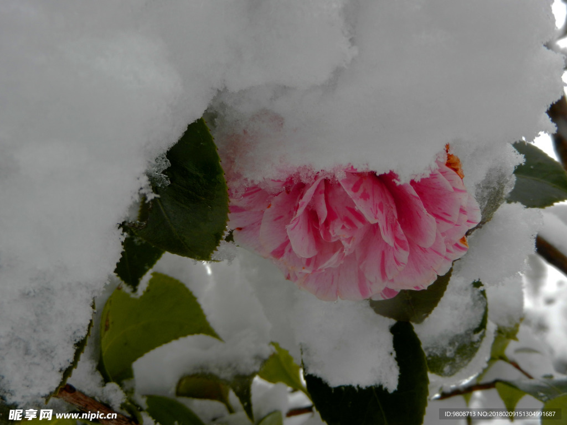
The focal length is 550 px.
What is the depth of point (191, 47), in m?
0.160
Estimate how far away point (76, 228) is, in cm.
15.6
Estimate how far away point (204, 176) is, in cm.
17.8
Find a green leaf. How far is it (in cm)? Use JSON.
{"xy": [189, 198], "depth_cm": 18.4}
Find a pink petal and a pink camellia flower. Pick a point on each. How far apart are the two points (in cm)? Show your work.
Pink petal: pixel (305, 224), depth: about 19.1 cm
Pink camellia flower: pixel (357, 229), depth: about 19.3 cm
Gap across the image: about 1.9 cm
Depth gap = 19.3 - 19.1 = 0.2 cm
Total distance = sqrt(gap across the image^2 + depth gap^2) = sqrt(1.9^2 + 0.2^2) = 1.9 cm
